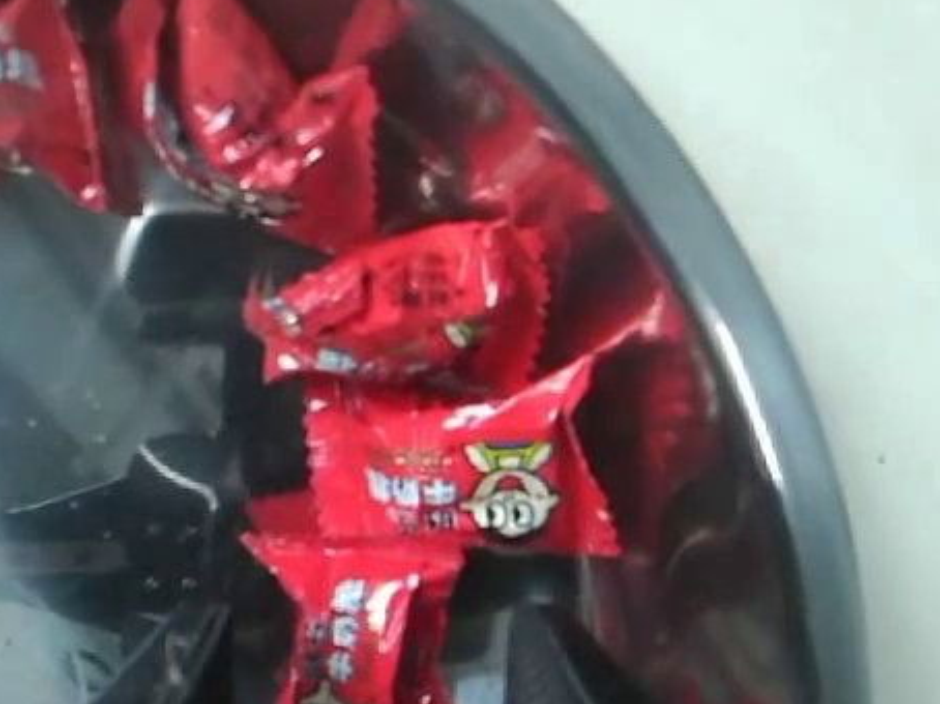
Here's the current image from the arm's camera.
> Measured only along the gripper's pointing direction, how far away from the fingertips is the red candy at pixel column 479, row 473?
around 16 millimetres
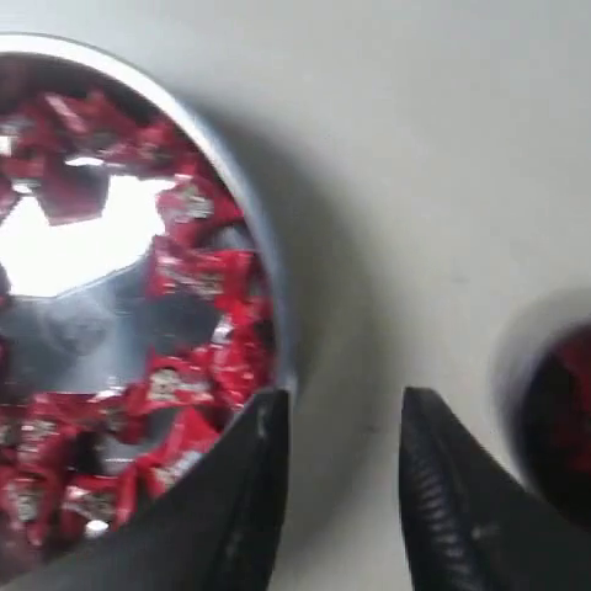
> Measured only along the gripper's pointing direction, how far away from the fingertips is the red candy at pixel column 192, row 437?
around 112 millimetres
